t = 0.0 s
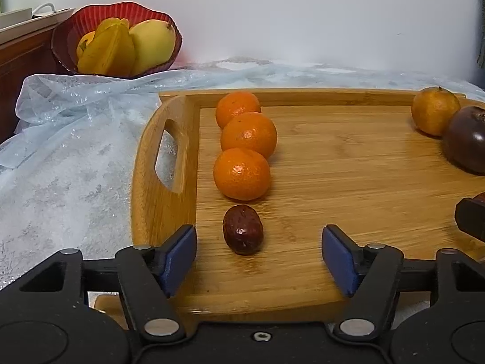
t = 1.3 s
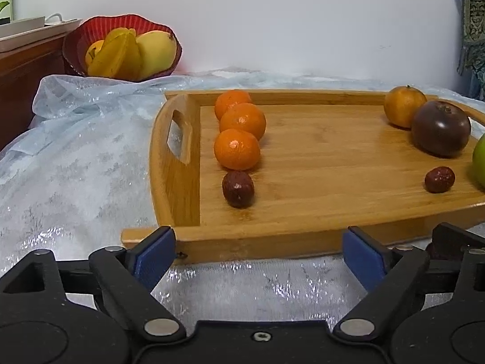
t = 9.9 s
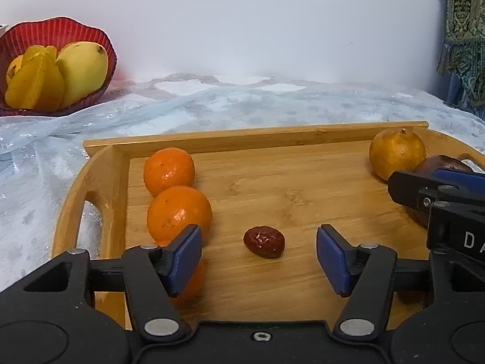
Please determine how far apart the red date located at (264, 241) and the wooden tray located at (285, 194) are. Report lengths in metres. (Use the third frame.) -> 0.070 m
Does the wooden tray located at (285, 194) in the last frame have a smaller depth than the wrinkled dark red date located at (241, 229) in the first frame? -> no
